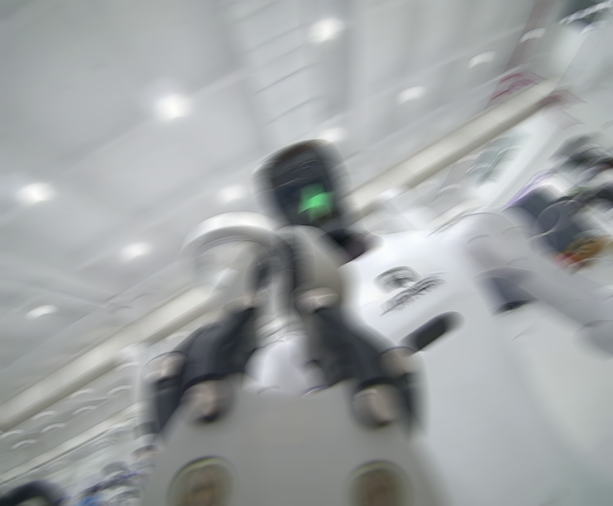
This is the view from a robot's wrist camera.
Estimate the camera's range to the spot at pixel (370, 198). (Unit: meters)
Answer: Close to 4.32 metres.
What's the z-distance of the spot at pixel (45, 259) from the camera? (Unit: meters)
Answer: 3.07 metres from the camera.
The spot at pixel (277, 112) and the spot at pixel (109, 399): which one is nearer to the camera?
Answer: The spot at pixel (277, 112) is in front.
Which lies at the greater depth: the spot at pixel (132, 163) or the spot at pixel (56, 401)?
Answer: That's the spot at pixel (56, 401).
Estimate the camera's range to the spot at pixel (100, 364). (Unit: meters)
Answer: I'd say 4.33 metres.
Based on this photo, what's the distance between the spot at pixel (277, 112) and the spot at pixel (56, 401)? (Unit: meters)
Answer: 7.10 metres or so.
